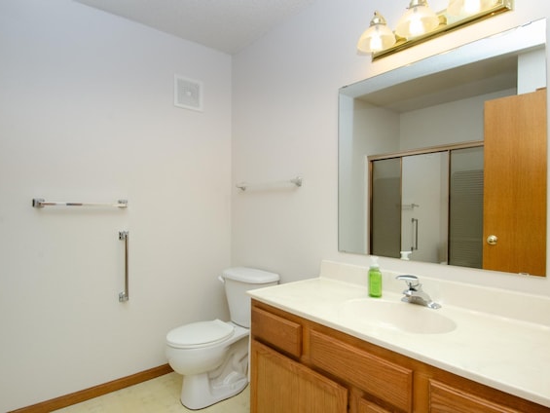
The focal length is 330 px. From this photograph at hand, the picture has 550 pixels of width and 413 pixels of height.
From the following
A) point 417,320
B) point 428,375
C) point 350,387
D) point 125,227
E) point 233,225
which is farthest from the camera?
point 233,225

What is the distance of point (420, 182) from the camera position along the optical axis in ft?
5.20

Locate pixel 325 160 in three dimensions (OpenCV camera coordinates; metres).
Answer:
(0.29, -0.27, 1.96)

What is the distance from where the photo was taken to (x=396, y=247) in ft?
5.44

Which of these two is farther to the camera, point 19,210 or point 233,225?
point 233,225

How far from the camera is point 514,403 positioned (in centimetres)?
81

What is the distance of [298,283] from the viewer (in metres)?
1.82

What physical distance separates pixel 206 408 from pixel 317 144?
5.64 ft

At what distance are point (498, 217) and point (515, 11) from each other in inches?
31.0

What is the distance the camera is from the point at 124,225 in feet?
7.25

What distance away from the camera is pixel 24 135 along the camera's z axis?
1.88m

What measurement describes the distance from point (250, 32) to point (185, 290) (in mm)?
1938

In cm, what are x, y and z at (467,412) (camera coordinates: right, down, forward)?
(50, 53, 87)

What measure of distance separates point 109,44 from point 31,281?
1552mm

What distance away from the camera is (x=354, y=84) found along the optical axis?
5.94 ft

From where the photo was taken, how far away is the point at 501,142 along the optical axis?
1316 millimetres

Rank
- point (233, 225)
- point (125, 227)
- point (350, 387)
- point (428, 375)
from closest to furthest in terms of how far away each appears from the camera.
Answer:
1. point (428, 375)
2. point (350, 387)
3. point (125, 227)
4. point (233, 225)

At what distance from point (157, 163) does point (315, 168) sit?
3.72ft

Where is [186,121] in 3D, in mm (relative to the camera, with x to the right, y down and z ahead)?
(-667, -639, 2493)

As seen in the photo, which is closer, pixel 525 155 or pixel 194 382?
pixel 525 155

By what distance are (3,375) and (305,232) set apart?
1.88 metres

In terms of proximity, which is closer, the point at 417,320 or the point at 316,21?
the point at 417,320

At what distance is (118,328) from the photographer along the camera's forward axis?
2.20 meters
